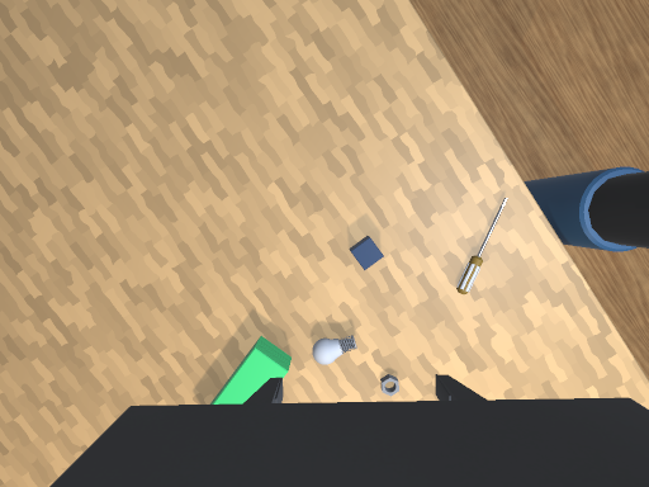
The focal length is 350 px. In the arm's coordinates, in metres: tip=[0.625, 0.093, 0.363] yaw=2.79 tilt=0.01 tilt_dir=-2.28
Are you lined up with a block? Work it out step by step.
Block: at (366, 253)
Where the gripper would land: (337, 268)
Error right in the image ≈ 0.030 m
Error up in the image ≈ 0.020 m
Image right, in the arm's axes = (cos(yaw), sin(yaw)) = (cos(2.79), sin(2.79)) = (-0.939, 0.344)
Image up, in the arm's axes = (-sin(yaw), cos(yaw)) = (-0.344, -0.939)
Move = error right * image right + error up * image up = 0.030 * (-0.939, 0.344) + 0.020 * (-0.344, -0.939) = (-0.035, -0.008) m
Goal = tip + move = (0.625, 0.093) + (-0.035, -0.008) = (0.590, 0.085) m
Length of the move = sqrt((-0.035)^2 + (-0.008)^2) = 0.036 m
Lined up (within 0.02 m)? 0.036 >= 0.02, so no
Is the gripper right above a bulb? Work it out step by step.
Bulb: at (332, 349)
Where the gripper would land: (337, 268)
Error right in the image ≈ -0.008 m
Error up in the image ≈ -0.085 m
Image right, in the arm's axes = (cos(yaw), sin(yaw)) = (cos(2.79), sin(2.79)) = (-0.939, 0.344)
Image up, in the arm's axes = (-sin(yaw), cos(yaw)) = (-0.344, -0.939)
Move = error right * image right + error up * image up = -0.008 * (-0.939, 0.344) + (-0.085) * (-0.344, -0.939) = (0.037, 0.077) m
Goal = tip + move = (0.625, 0.093) + (0.037, 0.077) = (0.662, 0.170) m
Length of the move = sqrt(0.037^2 + 0.077^2) = 0.085 m
Lined up (within 0.02 m)? 0.085 >= 0.02, so no
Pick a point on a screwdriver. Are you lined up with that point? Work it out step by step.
Screwdriver: at (477, 260)
Where the gripper would land: (337, 268)
Error right in the image ≈ 0.152 m
Error up in the image ≈ 0.008 m
Image right, in the arm's axes = (cos(yaw), sin(yaw)) = (cos(2.79), sin(2.79)) = (-0.939, 0.344)
Image up, in the arm's axes = (-sin(yaw), cos(yaw)) = (-0.344, -0.939)
Move = error right * image right + error up * image up = 0.152 * (-0.939, 0.344) + 0.008 * (-0.344, -0.939) = (-0.145, 0.045) m
Goal = tip + move = (0.625, 0.093) + (-0.145, 0.045) = (0.480, 0.138) m
Length of the move = sqrt((-0.145)^2 + 0.045^2) = 0.152 m
Lined up (within 0.02 m)? 0.152 >= 0.02, so no
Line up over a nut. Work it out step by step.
Nut: at (393, 388)
Where the gripper would land: (337, 268)
Error right in the image ≈ 0.061 m
Error up in the image ≈ -0.141 m
Image right, in the arm's axes = (cos(yaw), sin(yaw)) = (cos(2.79), sin(2.79)) = (-0.939, 0.344)
Image up, in the arm's axes = (-sin(yaw), cos(yaw)) = (-0.344, -0.939)
Move = error right * image right + error up * image up = 0.061 * (-0.939, 0.344) + (-0.141) * (-0.344, -0.939) = (-0.009, 0.153) m
Goal = tip + move = (0.625, 0.093) + (-0.009, 0.153) = (0.616, 0.246) m
Length of the move = sqrt((-0.009)^2 + 0.153^2) = 0.153 m
Lined up before moving (within 0.02 m)? 0.153 >= 0.02, so no
